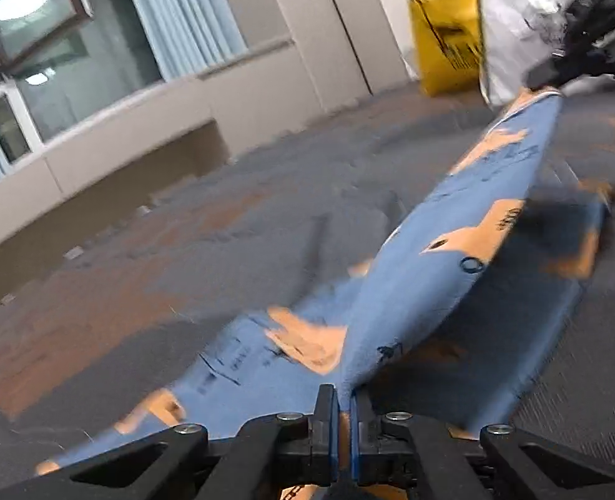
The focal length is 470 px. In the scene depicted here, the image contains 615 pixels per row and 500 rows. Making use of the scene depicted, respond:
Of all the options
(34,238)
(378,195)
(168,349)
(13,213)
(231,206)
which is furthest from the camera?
(34,238)

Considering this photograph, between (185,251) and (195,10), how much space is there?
1.93m

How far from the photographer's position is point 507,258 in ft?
0.93

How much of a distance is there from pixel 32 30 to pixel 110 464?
8.773 feet

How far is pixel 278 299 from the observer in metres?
0.39

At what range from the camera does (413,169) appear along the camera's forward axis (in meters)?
0.58

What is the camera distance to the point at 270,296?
15.79 inches

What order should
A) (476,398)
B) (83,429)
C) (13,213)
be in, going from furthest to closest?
(13,213) → (83,429) → (476,398)

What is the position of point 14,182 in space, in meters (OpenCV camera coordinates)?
(-1.076, -0.264, 1.468)

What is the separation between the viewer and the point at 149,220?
1.06 meters

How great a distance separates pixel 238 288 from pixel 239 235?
185 millimetres

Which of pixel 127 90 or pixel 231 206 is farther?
pixel 127 90

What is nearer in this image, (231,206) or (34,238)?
(231,206)

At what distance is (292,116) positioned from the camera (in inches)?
77.49

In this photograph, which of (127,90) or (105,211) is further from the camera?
(127,90)

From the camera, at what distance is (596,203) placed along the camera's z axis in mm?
296

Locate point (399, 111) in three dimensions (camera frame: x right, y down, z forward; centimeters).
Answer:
(21.0, -32.8, 105.8)

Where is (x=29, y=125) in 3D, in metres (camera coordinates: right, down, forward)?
(-1.412, -0.649, 2.012)

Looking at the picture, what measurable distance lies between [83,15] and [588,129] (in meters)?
2.08

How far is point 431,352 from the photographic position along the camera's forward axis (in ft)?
0.76

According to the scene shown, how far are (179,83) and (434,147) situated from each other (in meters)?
1.38

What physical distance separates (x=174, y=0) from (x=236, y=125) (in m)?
0.86

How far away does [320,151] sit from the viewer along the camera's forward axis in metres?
0.92
